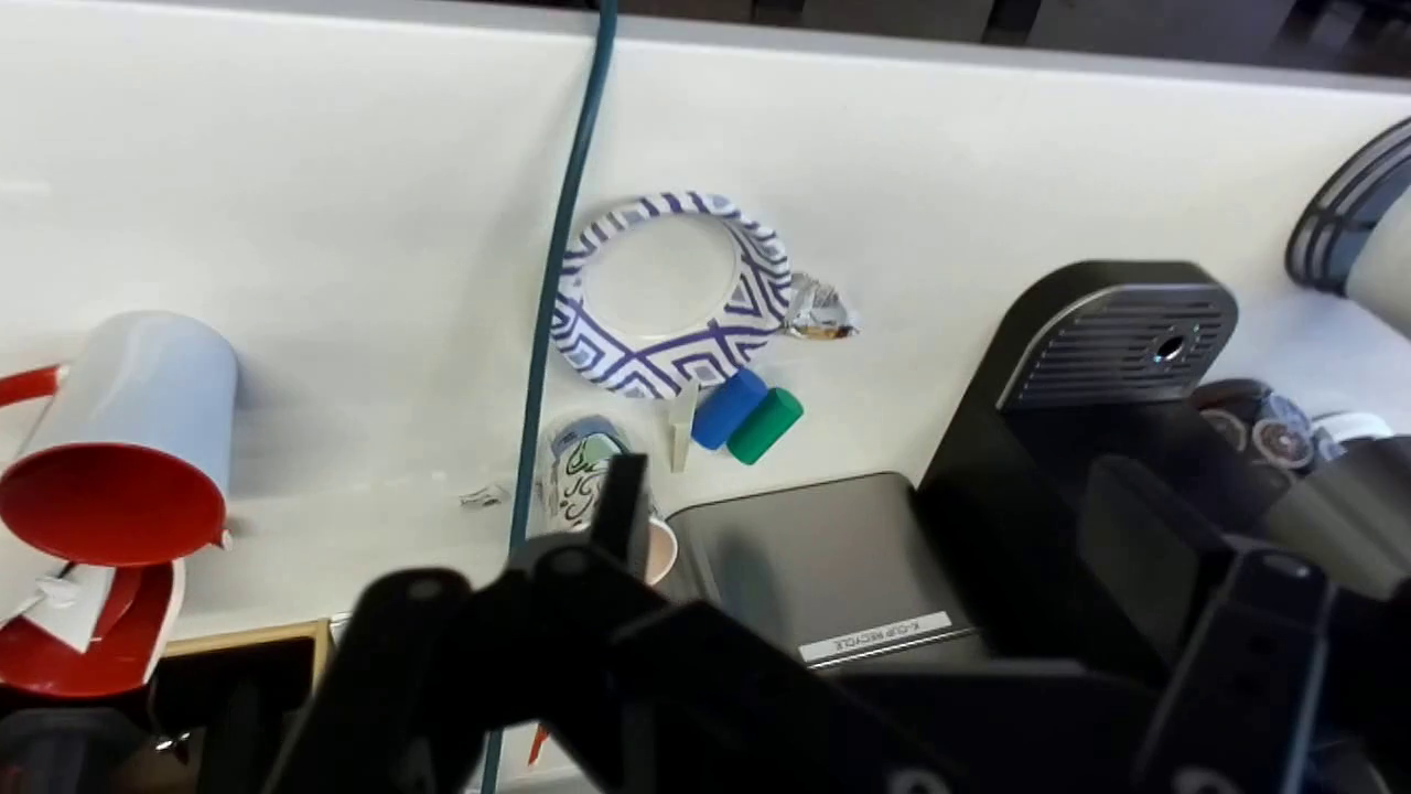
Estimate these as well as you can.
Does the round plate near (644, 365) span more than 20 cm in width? No.
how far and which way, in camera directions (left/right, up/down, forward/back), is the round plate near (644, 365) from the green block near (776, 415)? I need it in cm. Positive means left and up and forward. [9.3, 3.4, -7.0]
